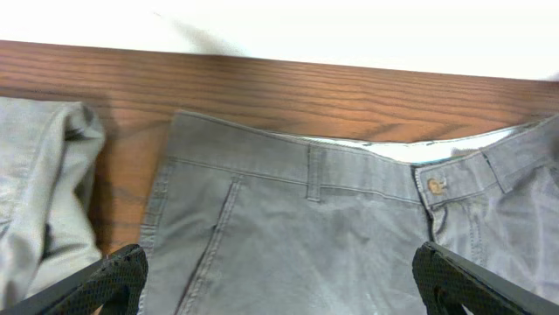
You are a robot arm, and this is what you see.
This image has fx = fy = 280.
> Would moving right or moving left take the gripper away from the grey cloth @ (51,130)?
right
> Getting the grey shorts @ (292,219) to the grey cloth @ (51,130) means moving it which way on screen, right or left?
left
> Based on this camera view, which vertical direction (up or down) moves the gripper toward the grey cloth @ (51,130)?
up
